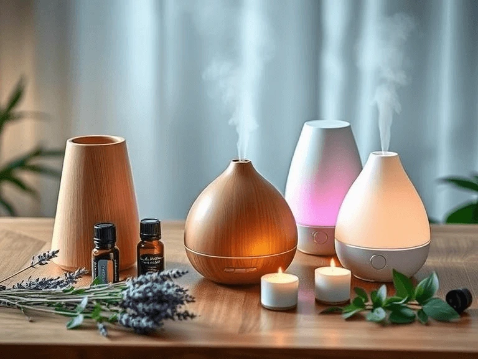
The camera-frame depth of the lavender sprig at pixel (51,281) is 1.31 meters.
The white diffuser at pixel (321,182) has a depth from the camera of 1.44 meters.
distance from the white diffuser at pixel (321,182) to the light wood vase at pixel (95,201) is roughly 0.27 meters
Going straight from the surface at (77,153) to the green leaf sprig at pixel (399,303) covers 0.41 meters.
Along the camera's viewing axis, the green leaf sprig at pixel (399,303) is 1.26 meters out.
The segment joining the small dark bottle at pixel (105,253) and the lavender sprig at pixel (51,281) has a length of 0.07 meters.
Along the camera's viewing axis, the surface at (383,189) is 1.35 meters out.
